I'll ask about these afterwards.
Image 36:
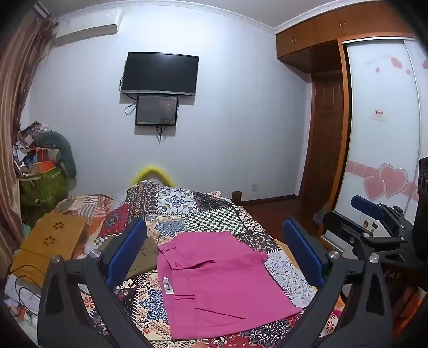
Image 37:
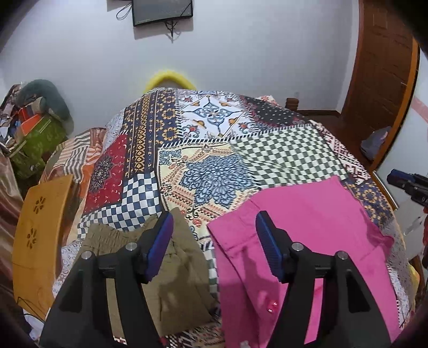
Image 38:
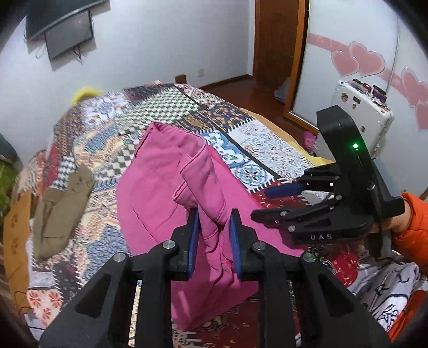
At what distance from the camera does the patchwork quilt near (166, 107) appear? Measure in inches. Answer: Around 19.8 inches.
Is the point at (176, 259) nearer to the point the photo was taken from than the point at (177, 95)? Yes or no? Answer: Yes.
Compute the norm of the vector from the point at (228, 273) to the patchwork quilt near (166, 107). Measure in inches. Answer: Around 20.5 inches, point to point.
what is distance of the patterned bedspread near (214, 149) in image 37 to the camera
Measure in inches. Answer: I'd say 14.7 inches.
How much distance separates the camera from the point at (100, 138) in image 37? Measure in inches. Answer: 23.1 inches, roughly.
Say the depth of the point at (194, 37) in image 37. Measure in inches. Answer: Roughly 34.0 inches.
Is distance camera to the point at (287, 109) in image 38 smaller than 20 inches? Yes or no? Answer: No.
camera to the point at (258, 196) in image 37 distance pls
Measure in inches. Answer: It's 9.7 inches away.
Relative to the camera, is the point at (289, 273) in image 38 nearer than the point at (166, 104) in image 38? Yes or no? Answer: Yes.
